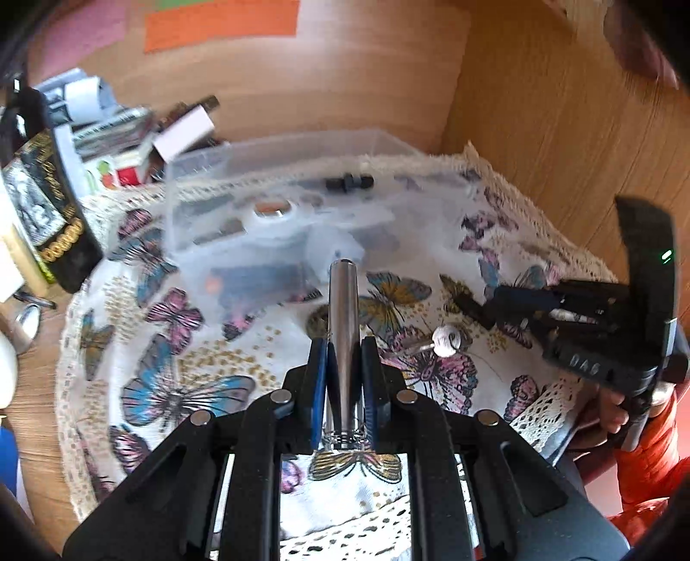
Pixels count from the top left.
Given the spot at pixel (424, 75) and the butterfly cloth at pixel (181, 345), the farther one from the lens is the spot at pixel (424, 75).
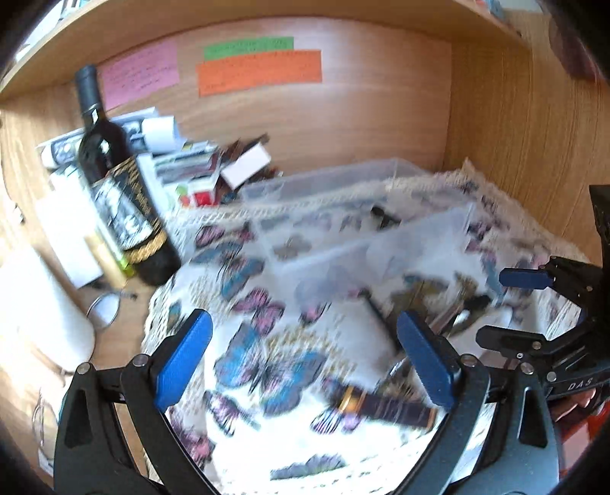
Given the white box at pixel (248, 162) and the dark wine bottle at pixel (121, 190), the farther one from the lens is the white box.
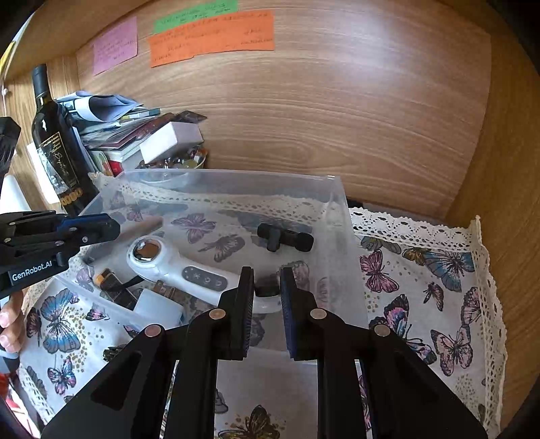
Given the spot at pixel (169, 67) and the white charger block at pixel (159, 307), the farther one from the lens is the spot at pixel (169, 67).
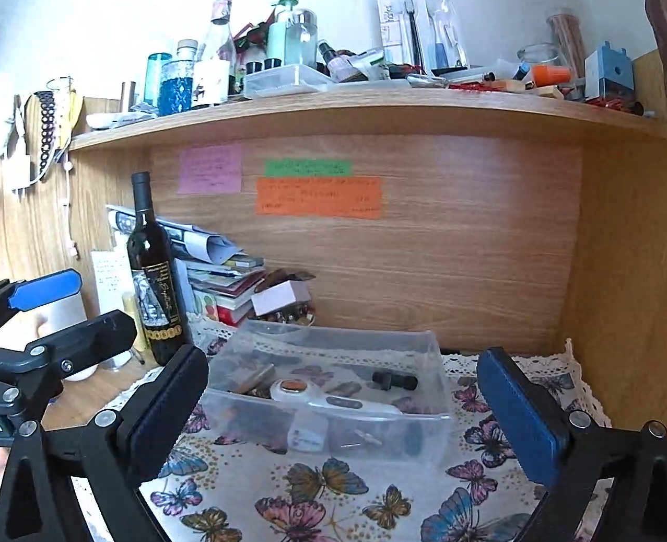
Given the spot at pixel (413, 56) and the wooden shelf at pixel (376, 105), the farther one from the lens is the spot at pixel (413, 56).
